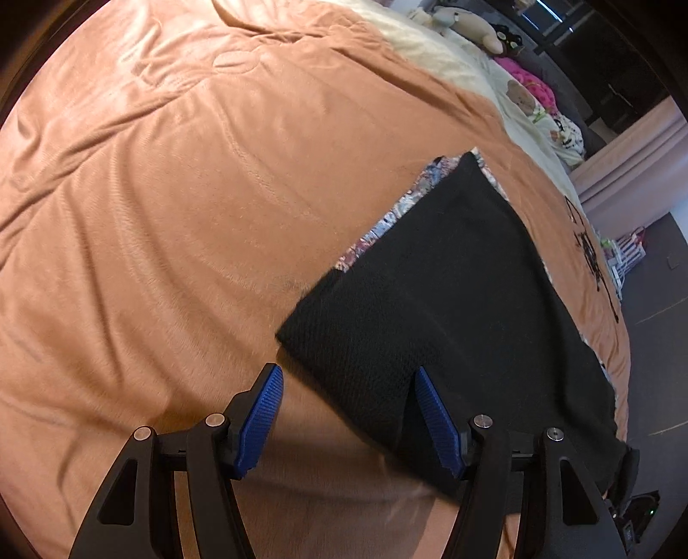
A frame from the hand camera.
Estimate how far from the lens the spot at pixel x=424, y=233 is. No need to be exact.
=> around 169 mm
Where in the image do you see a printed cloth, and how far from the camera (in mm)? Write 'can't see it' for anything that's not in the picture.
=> x=387, y=224, 167 mm
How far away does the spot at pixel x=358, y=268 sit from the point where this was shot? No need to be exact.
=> around 134 mm
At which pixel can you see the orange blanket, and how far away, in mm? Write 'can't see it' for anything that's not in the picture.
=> x=172, y=214, 113 mm
